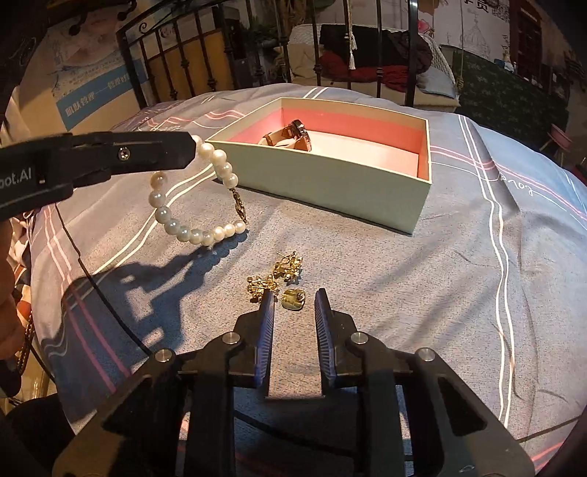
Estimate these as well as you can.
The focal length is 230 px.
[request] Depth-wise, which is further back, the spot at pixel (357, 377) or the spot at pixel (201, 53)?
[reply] the spot at pixel (201, 53)
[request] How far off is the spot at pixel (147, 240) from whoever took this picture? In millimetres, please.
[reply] 170 mm
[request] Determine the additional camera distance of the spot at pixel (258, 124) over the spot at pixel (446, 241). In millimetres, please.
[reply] 116 mm
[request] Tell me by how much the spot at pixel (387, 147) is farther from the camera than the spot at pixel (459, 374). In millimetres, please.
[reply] 168 mm
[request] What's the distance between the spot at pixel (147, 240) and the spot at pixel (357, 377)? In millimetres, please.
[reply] 189 mm
